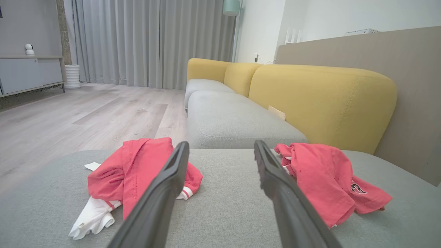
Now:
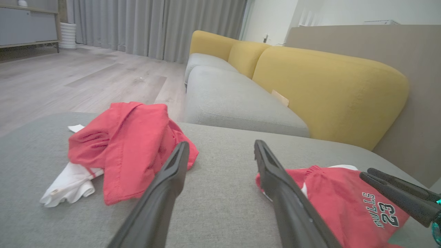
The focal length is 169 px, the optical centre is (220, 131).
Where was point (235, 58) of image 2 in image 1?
[230, 79]
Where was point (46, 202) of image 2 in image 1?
[74, 235]
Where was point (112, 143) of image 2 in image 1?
[127, 177]
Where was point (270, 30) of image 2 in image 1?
[260, 50]
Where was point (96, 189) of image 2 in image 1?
[116, 220]
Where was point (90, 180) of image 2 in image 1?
[110, 212]
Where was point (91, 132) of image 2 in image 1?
[108, 169]
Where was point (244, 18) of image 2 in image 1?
[235, 42]
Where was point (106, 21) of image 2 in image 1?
[107, 59]
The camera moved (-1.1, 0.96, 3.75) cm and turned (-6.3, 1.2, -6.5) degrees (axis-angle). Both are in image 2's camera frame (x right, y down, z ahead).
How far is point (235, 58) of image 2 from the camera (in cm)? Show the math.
Match in image 1: (230, 79)
Lens distortion: small
Corrected for the turn = (230, 79) rotated by (6.3, -1.2, 6.5) degrees = (234, 59)
Shift in x = 234 − 235 = -1 px, too small to triangulate
Depth ≈ 225.8 cm
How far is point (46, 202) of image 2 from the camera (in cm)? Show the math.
Match in image 1: (74, 235)
Lens distortion: too large to triangulate
Depth ≈ 18.1 cm
